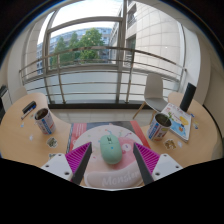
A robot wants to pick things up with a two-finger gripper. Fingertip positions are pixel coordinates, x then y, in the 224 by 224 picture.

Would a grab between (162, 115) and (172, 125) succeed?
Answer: Yes

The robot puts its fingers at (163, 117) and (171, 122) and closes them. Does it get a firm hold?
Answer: Yes

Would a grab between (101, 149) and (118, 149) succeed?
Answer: No

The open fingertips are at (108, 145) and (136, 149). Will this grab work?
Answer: No

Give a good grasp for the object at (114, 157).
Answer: [[97, 152], [123, 148]]

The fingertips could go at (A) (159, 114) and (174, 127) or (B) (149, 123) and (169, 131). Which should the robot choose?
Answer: B

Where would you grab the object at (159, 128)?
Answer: [[150, 119], [169, 131]]

